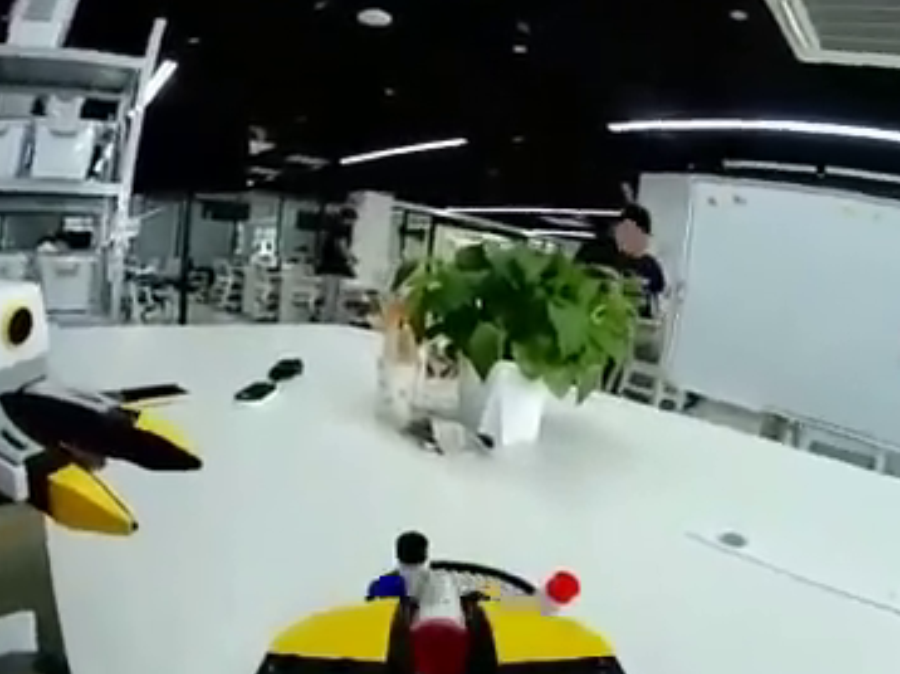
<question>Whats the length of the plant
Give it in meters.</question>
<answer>0.370 m.</answer>
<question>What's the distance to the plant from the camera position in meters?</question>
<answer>0.708 m.</answer>
